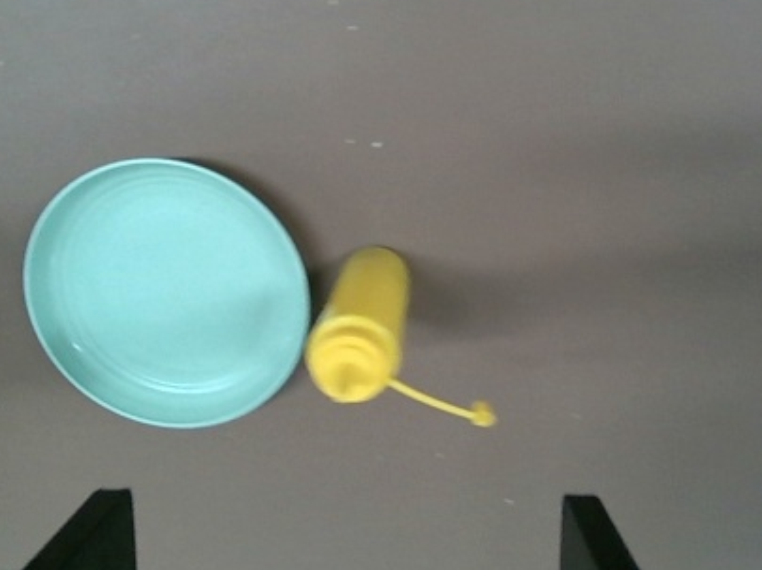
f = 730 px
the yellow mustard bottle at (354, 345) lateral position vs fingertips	1.2 centimetres to the left
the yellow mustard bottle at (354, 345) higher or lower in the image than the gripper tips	higher
